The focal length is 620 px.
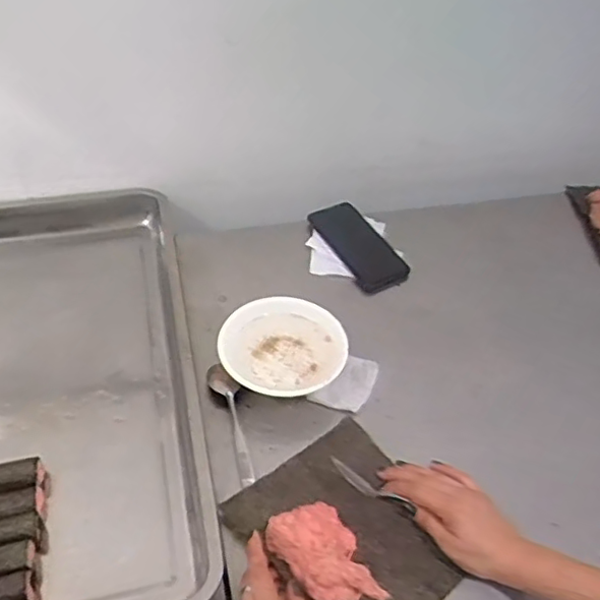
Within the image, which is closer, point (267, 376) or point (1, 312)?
point (267, 376)

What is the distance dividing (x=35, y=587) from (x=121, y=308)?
1.153ft

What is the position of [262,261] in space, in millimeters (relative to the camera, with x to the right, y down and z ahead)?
(-52, -53, 860)

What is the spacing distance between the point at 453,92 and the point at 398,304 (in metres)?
0.37

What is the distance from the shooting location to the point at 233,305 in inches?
31.79

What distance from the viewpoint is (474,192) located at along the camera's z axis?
104.1 cm

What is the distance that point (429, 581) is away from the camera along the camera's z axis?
1.890ft

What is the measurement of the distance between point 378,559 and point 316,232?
0.47 meters

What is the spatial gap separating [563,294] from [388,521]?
43.9 cm

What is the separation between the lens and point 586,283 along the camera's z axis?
2.860 ft

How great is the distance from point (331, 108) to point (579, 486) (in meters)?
0.60

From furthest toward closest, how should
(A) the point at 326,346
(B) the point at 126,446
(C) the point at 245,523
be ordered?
(A) the point at 326,346, (B) the point at 126,446, (C) the point at 245,523

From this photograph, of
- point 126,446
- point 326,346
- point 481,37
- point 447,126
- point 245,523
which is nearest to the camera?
point 245,523

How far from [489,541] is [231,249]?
1.635 feet

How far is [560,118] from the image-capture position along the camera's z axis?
3.068 feet

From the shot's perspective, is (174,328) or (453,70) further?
(453,70)

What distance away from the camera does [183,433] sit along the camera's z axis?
2.141 feet

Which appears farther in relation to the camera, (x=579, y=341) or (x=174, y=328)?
(x=579, y=341)

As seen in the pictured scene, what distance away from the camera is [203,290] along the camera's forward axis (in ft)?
2.64

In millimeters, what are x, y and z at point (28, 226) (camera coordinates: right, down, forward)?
(-384, -105, 876)

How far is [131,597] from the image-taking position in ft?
1.83

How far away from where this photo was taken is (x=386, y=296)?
33.01 inches

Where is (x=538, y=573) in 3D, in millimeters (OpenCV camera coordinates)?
(209, 239, 540)
